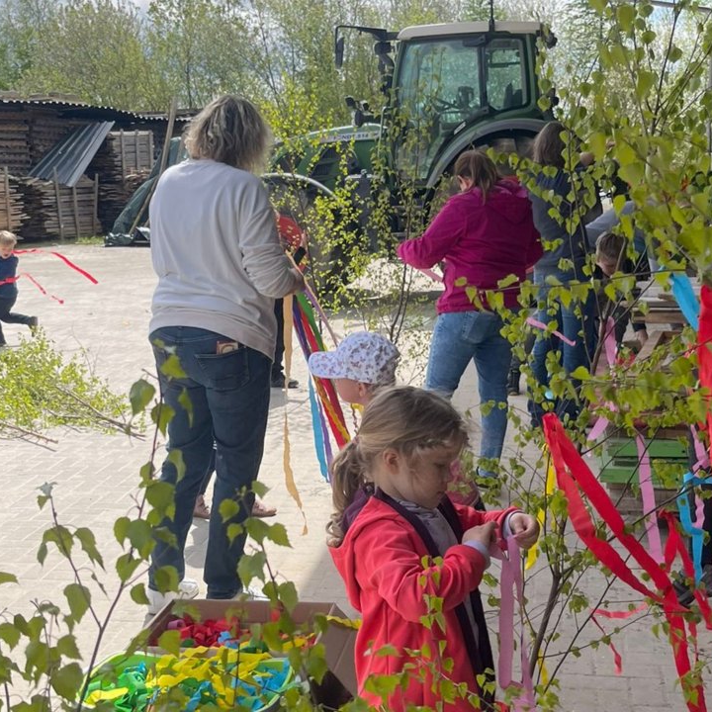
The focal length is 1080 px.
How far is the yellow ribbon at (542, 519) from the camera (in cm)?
258.0
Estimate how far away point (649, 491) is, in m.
2.893
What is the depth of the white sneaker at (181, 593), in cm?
450.8
